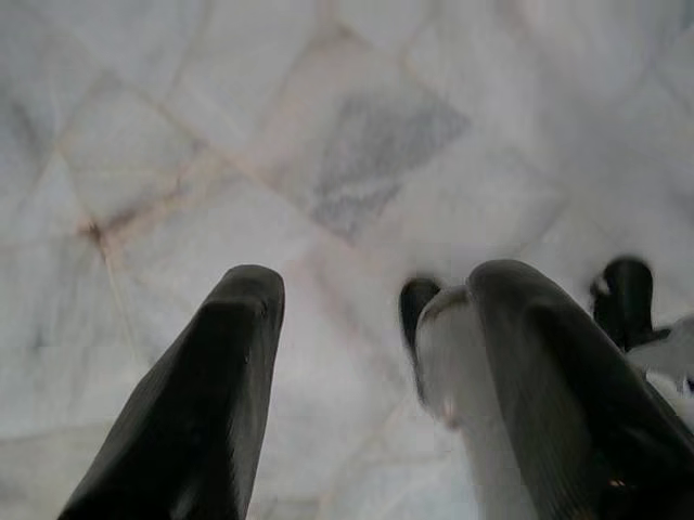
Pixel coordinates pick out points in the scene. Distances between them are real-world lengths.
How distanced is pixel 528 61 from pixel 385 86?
0.677ft

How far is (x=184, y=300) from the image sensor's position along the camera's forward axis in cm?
67.9

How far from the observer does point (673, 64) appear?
608 mm

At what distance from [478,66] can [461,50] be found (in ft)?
0.112

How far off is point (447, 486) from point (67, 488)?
62.6cm

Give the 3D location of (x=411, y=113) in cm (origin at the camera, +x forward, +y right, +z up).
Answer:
(63.8, 9.1, 21.2)

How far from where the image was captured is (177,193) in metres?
0.667

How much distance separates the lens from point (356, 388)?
0.674 m

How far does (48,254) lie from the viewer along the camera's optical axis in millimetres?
692

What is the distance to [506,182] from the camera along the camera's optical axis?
2.085 ft

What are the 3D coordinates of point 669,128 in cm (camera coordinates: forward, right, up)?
(61.3, 45.2, 18.4)

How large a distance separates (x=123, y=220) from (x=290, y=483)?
49.1 cm

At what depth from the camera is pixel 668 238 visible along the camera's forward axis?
0.622 metres

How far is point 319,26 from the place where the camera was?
63.7 centimetres

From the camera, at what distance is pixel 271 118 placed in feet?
2.134

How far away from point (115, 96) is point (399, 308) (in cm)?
53.9

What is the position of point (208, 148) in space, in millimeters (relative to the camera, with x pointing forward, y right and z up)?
(659, -211, 165)

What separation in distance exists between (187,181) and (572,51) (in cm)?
59.1
